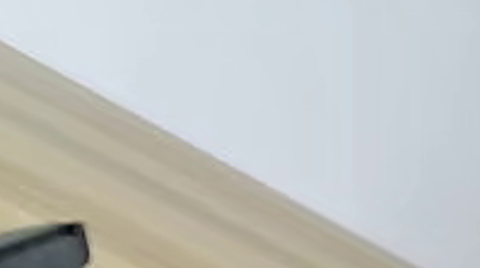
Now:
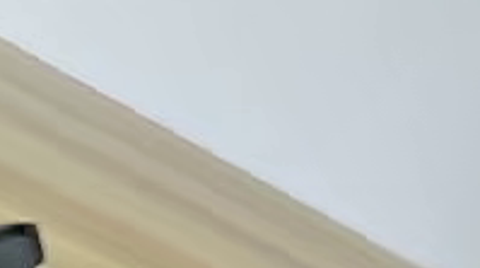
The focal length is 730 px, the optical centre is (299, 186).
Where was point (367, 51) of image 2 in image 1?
[320, 30]
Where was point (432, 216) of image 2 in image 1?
[383, 191]
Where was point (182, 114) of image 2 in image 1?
[135, 91]
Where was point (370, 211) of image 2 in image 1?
[322, 186]
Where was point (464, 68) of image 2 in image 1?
[413, 47]
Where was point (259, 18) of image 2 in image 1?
out of view
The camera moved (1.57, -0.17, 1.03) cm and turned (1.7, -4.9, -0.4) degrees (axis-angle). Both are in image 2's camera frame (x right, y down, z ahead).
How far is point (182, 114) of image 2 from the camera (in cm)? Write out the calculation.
Match in image 1: (135, 91)
Lens distortion: small
With the camera's turn undone = (135, 91) rotated by (-1.7, 4.9, 0.4) degrees = (201, 113)
Parallax in x = 201 - 182 = 19 px
Pixels from centre = 201 - 299 = -98 px
Depth = (focal length × move right - pixels from centre × move ahead) / parallax = (730 × 1.57 - (-98) × 1.03) / 19 = (1146.1 - (-100.94)) / 19 = 1247.04 / 19 = 65.6 cm
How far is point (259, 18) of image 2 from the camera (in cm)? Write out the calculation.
Match in image 1: out of view, so can't triangulate
Depth ≈ 64.4 cm
